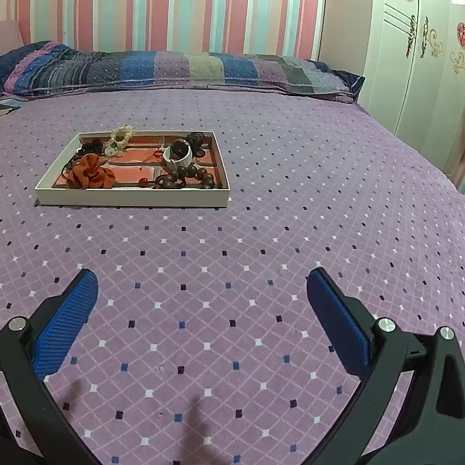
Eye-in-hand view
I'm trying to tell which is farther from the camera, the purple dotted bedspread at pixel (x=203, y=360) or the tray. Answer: tray
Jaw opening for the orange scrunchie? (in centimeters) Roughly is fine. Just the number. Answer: 6
